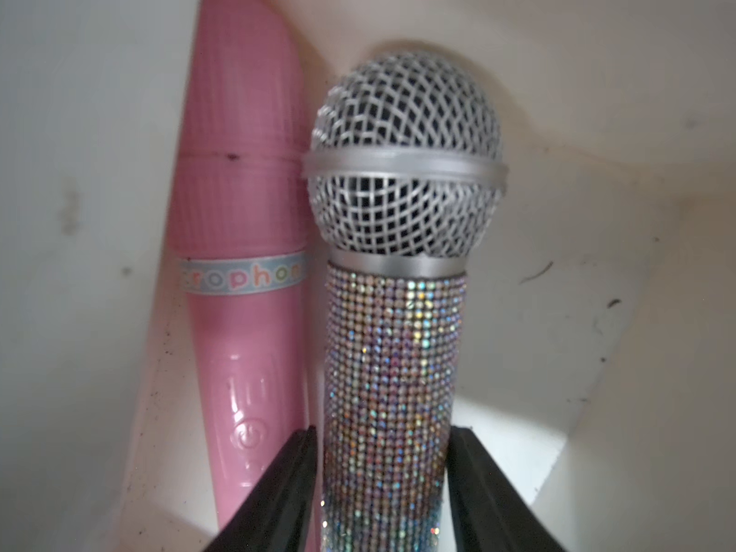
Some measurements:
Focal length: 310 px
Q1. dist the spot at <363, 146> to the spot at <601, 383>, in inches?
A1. 4.5 inches

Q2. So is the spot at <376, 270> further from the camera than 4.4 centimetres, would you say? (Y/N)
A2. Y

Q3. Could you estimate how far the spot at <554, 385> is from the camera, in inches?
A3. 4.6 inches

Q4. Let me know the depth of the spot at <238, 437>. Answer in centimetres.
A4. 9.2 centimetres

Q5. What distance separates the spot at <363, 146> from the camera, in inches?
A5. 2.6 inches

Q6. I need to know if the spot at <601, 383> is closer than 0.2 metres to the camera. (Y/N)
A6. Y

